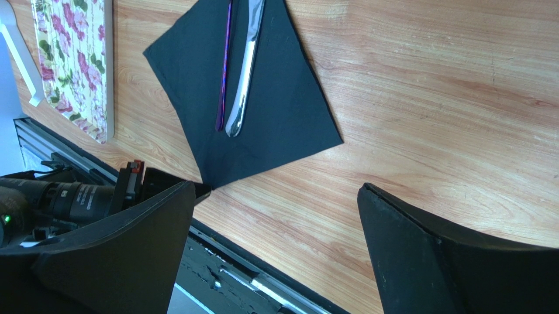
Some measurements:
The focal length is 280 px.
From the camera's view, which side of the gripper is the silver utensil @ <233, 124> on, left or right?
Answer: Left
If I slice the image with a vertical cut through the gripper, which piece, left or right, would not contain the silver utensil @ <233, 124>?
Answer: Right
